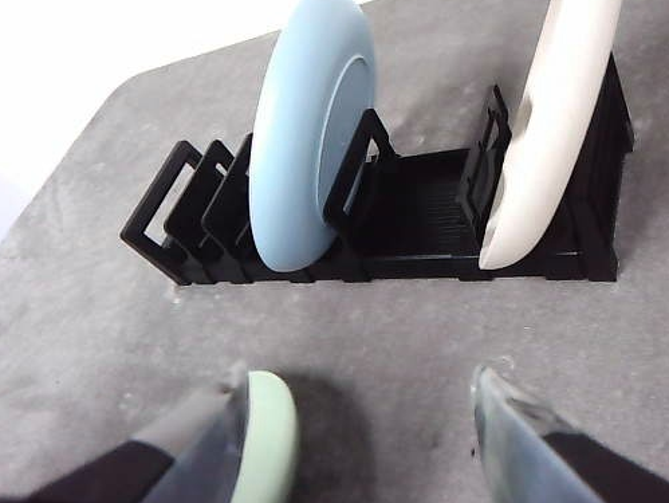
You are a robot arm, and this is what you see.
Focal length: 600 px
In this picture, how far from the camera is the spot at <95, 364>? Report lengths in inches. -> 23.1 inches
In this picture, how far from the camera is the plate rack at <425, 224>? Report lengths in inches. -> 18.0 inches
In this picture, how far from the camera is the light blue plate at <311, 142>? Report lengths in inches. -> 14.3 inches
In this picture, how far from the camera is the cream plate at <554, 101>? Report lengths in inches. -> 9.9 inches
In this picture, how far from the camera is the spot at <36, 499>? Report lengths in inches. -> 2.9 inches
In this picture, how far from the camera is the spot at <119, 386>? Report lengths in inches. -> 21.5 inches
